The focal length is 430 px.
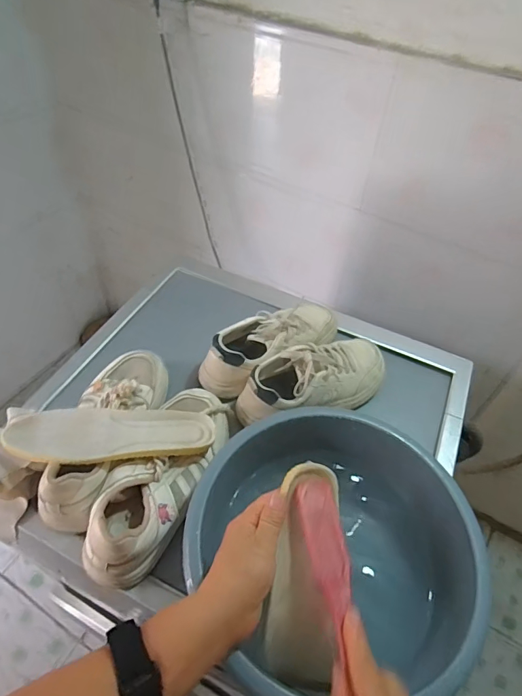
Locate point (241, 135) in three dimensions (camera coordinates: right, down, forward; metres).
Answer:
(-0.045, -0.489, 0.998)

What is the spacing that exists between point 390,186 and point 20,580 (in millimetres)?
1377

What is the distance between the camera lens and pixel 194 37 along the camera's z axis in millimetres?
908

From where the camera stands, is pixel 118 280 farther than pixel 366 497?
Yes

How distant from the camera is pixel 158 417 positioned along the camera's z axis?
55.2cm

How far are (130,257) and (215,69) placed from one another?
95.4 centimetres

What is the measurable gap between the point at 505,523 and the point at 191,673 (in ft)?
4.627

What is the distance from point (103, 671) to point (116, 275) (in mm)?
1668

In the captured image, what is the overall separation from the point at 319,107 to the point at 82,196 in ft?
3.415

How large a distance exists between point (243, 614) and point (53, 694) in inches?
5.53

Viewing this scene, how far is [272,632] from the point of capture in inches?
15.45

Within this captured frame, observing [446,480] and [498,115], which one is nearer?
[446,480]

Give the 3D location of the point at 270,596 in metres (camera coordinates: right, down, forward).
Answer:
(0.008, 0.223, 0.390)

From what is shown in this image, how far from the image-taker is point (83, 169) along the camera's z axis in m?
1.538

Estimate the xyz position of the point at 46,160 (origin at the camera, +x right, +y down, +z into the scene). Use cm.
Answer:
(-72.0, -63.1, 145.6)

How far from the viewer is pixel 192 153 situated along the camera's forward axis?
1.049m

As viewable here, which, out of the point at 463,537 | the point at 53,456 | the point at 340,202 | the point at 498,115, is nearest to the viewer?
the point at 463,537

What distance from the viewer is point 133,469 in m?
0.504

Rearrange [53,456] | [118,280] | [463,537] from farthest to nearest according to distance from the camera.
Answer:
[118,280] → [53,456] → [463,537]

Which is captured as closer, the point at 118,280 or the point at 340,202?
the point at 340,202

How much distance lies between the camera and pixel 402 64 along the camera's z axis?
2.469ft

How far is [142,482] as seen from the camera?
1.640 feet

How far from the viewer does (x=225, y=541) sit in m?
0.393
